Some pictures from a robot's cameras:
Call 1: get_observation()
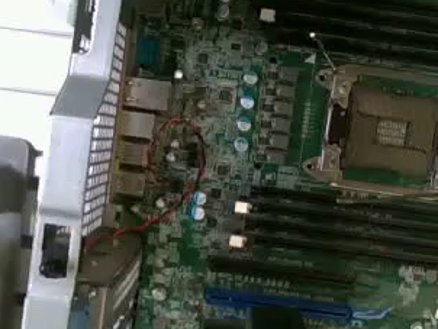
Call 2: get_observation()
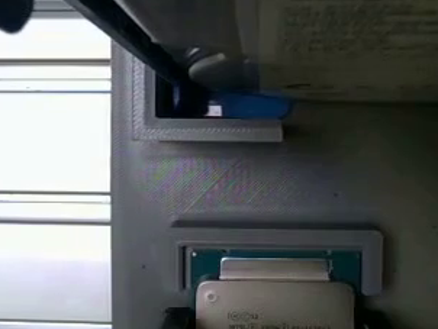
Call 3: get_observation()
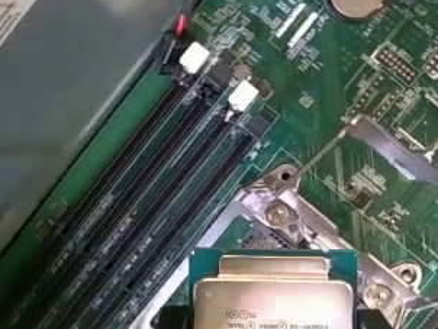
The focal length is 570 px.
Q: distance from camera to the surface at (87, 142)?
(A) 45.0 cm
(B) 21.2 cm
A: (B) 21.2 cm
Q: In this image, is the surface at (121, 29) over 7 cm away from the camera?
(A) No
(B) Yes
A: (B) Yes
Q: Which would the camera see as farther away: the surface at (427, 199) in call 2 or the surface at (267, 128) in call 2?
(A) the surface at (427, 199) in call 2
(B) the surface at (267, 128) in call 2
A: (A) the surface at (427, 199) in call 2
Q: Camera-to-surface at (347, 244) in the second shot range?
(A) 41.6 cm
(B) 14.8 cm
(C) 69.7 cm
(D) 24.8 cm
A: (B) 14.8 cm
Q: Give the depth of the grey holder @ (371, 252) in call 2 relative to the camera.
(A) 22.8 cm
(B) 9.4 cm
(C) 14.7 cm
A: (C) 14.7 cm
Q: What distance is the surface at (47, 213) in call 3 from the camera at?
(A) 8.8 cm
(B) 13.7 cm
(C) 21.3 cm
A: (C) 21.3 cm
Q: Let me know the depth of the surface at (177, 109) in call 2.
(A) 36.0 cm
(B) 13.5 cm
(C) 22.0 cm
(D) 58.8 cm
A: (B) 13.5 cm
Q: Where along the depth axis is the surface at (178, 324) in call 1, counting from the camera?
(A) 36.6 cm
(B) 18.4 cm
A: (A) 36.6 cm
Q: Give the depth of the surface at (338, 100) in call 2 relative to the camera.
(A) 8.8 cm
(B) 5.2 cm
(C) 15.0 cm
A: (C) 15.0 cm
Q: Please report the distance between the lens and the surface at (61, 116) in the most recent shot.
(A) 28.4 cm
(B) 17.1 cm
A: (B) 17.1 cm
